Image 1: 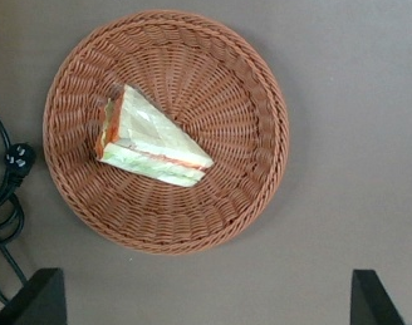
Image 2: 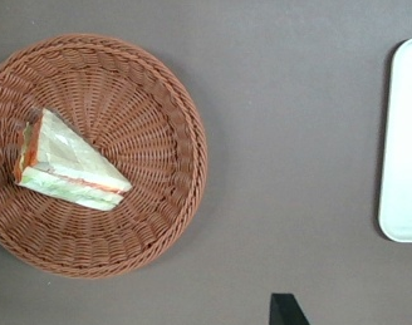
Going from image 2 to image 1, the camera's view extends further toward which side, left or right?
Left
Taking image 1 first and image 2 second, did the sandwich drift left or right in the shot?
Left
